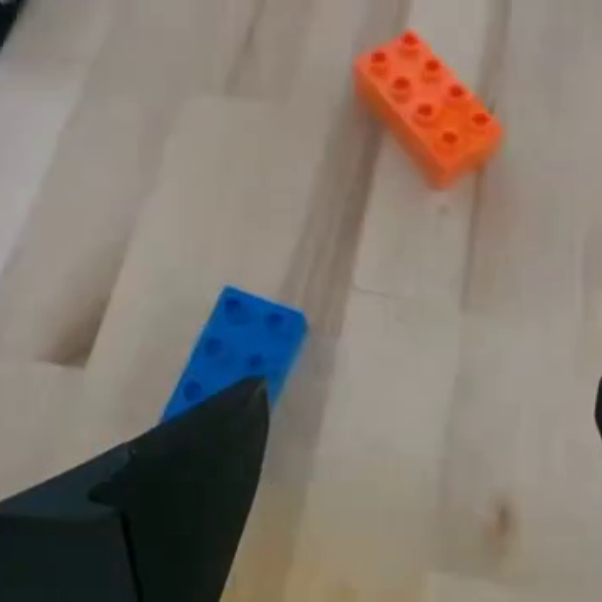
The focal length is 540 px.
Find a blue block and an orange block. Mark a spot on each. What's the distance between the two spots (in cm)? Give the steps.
Blue block: pixel (249, 343), depth ≈ 18.6 cm
Orange block: pixel (442, 124), depth ≈ 22.0 cm
Gap in the image plane ≈ 11.2 cm
Depth gap = 22.0 − 18.6 = 3.4 cm
Total distance = √(gap in the image plane² + depth gap²) = √(11.2² + 3.4²) = 11.7 cm
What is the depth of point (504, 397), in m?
0.20
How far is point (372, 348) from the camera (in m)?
0.21
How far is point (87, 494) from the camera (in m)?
0.06
